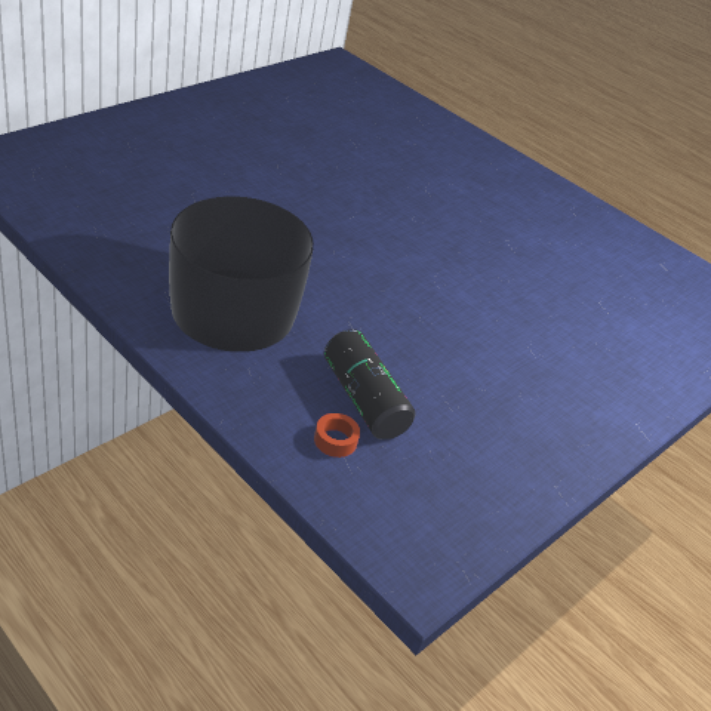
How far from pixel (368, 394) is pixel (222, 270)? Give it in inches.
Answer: 12
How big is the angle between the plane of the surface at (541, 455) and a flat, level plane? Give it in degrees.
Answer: 0
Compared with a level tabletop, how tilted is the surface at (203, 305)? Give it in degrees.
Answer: 88
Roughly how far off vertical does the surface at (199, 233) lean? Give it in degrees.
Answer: 2
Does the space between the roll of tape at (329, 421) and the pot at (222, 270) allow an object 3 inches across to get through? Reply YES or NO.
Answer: YES.
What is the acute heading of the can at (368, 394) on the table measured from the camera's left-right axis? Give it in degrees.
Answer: 64
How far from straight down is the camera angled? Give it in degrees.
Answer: 49
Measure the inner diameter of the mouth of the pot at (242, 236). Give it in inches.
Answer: 6
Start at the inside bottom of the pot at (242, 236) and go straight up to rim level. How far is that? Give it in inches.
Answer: 4
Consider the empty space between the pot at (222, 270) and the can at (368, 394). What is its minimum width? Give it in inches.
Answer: 2
